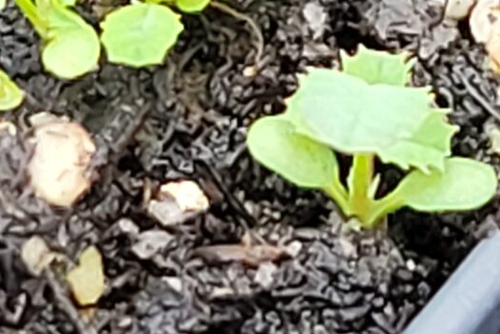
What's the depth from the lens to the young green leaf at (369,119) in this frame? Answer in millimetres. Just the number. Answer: 171
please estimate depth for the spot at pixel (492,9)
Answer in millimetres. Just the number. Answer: 192
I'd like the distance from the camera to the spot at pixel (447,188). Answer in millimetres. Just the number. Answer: 177
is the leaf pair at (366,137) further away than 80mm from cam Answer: yes
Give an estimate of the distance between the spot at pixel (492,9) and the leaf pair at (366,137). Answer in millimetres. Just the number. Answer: 27
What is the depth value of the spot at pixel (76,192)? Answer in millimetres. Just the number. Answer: 177
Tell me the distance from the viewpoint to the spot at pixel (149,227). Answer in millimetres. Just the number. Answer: 181
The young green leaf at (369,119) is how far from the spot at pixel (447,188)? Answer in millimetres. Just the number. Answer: 11
